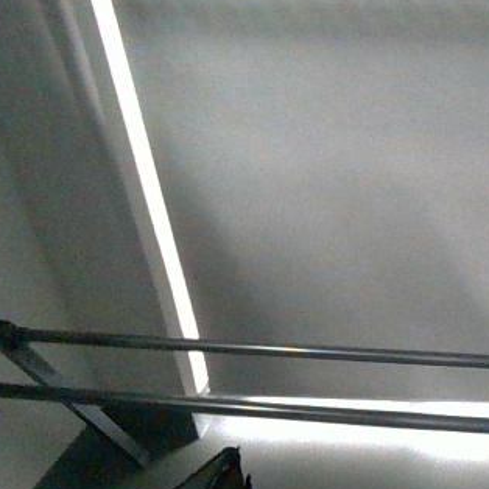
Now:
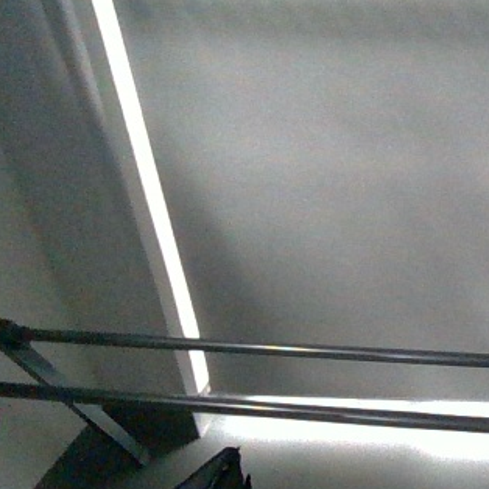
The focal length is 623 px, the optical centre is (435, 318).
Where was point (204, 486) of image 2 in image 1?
on the gripper
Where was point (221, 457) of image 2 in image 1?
on the gripper
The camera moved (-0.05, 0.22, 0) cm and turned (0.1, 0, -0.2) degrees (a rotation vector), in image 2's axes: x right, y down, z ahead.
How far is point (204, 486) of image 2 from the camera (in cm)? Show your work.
In image 1: it moves with the camera, so can't triangulate
Estimated depth ≈ 8.8 cm
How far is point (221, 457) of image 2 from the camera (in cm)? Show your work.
In image 1: it moves with the camera, so can't triangulate
Estimated depth ≈ 9.5 cm
